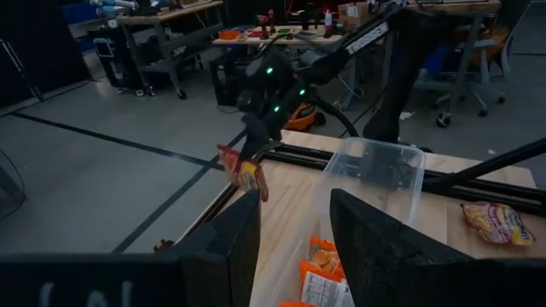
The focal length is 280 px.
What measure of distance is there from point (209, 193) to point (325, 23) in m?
2.200

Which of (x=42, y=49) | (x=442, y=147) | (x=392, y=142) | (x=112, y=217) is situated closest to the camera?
(x=392, y=142)

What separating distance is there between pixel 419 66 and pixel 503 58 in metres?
2.886

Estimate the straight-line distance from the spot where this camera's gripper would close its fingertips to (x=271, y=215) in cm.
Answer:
61.4

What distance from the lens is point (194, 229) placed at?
0.677 m

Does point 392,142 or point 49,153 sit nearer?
point 392,142

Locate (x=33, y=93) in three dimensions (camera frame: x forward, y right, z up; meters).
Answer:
(4.111, -3.629, 0.941)

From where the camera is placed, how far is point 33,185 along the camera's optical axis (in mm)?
2471

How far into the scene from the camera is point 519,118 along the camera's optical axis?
2488 mm

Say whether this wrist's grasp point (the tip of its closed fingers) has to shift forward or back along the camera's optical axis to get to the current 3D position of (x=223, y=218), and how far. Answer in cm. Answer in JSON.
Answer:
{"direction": "back", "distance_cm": 3.1}

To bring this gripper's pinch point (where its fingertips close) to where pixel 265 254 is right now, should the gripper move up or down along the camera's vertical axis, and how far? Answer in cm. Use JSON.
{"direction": "down", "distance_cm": 20.1}

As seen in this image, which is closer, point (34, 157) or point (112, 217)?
point (112, 217)

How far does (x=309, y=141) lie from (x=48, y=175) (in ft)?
9.193

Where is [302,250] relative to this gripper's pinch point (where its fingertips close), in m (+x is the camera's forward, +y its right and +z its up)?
(0.368, 0.038, -0.144)

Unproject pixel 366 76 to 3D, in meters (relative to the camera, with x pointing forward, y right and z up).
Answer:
(3.410, 1.136, 0.986)

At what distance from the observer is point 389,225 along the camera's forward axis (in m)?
0.074

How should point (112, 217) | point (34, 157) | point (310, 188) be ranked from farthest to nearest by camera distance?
point (34, 157), point (112, 217), point (310, 188)

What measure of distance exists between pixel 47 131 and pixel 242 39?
2649mm

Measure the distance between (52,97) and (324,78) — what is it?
5.343 metres

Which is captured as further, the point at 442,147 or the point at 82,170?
the point at 82,170

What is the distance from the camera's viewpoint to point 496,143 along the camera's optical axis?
2228 millimetres

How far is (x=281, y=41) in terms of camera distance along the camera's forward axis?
9.513 ft

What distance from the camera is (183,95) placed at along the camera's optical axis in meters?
3.761

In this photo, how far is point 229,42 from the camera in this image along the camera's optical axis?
3.130m

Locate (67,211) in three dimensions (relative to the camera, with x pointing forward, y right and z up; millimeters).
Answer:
(2146, -1626, -434)

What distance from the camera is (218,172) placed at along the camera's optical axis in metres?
2.352

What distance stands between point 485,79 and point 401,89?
2.636 meters
